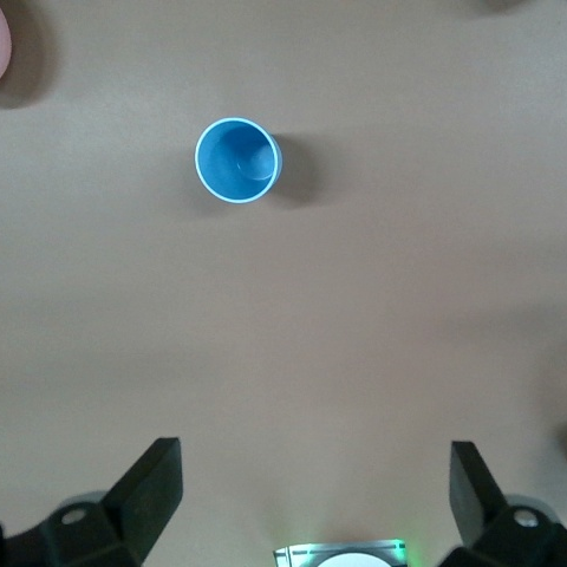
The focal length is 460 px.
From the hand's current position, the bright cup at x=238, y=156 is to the left.
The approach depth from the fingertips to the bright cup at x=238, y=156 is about 38.6 cm.
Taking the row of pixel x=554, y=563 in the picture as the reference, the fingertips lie above it.
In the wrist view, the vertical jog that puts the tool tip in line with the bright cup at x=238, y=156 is 16.5 cm up.
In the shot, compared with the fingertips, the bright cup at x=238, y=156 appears higher.
